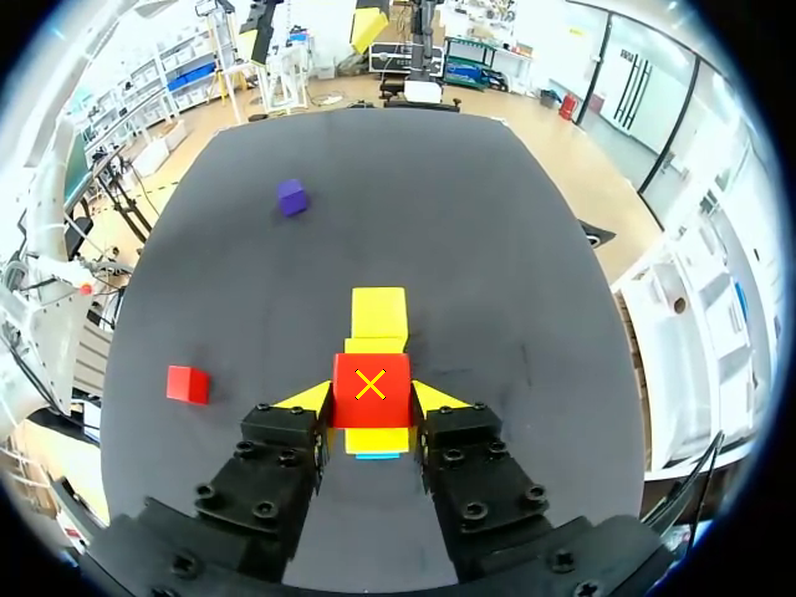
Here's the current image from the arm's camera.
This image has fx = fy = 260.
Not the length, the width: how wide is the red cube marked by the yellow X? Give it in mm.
32

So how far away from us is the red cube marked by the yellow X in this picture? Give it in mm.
102

